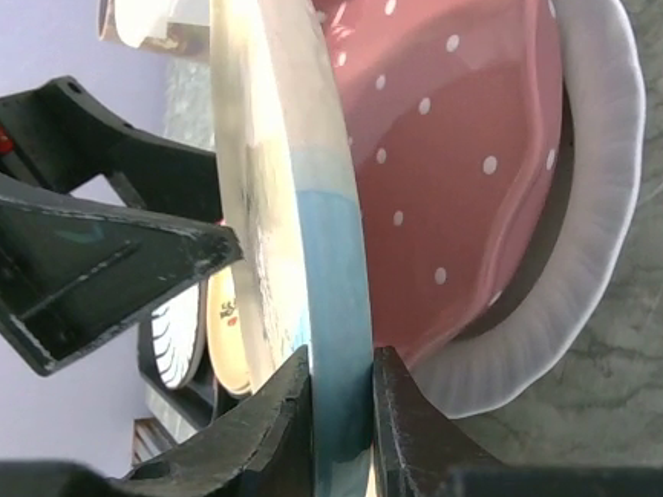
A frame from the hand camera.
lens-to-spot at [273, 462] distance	77 millimeters
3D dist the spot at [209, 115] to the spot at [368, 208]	446 millimeters
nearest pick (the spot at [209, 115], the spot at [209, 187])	The spot at [209, 187]
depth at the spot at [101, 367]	853 millimeters
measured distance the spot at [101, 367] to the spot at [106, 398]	46 millimeters
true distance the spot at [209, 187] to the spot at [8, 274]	114 millimeters
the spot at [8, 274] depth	223 millimeters
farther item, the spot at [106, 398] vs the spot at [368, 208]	The spot at [106, 398]
